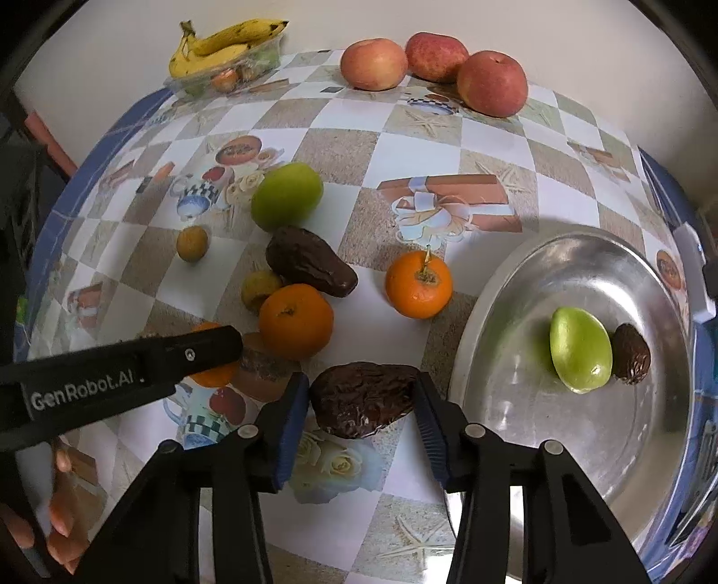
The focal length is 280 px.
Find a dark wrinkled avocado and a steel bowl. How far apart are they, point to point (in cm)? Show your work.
Dark wrinkled avocado: pixel (297, 254), depth ≈ 14.3 cm
Steel bowl: pixel (547, 272), depth ≈ 14.0 cm
Gap in the image plane ≈ 14.9 cm
Depth gap = 14.3 - 14.0 = 0.3 cm
Straight-line distance = √(gap in the image plane² + depth gap²) = √(14.9² + 0.3²) = 14.9 cm
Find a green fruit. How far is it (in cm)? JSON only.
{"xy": [290, 191], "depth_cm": 15.0}
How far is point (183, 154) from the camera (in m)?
0.229
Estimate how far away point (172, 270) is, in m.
0.181
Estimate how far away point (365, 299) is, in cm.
16.0
